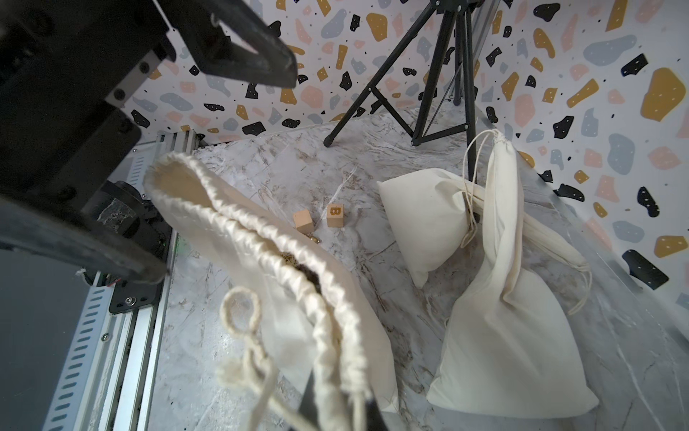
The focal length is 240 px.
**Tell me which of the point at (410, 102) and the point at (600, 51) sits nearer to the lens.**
The closer one is the point at (600, 51).

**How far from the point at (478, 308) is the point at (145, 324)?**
It's about 46.0cm.

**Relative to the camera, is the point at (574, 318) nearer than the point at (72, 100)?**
Nope.

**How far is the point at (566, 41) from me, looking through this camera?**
The point at (566, 41) sits about 41.8cm away.

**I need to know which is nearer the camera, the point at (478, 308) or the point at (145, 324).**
The point at (478, 308) is in front.

